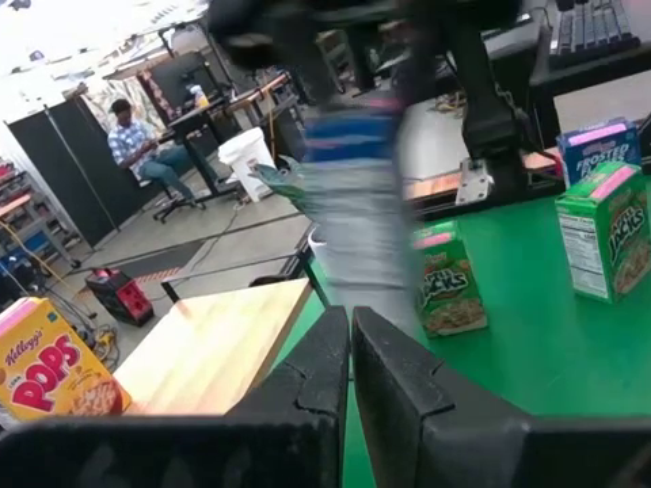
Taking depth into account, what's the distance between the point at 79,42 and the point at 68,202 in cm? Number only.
200
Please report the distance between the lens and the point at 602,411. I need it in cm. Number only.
36
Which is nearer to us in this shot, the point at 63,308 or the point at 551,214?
point at 551,214
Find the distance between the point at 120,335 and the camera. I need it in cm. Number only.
310
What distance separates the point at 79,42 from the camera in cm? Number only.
531
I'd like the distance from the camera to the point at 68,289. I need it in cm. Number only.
405
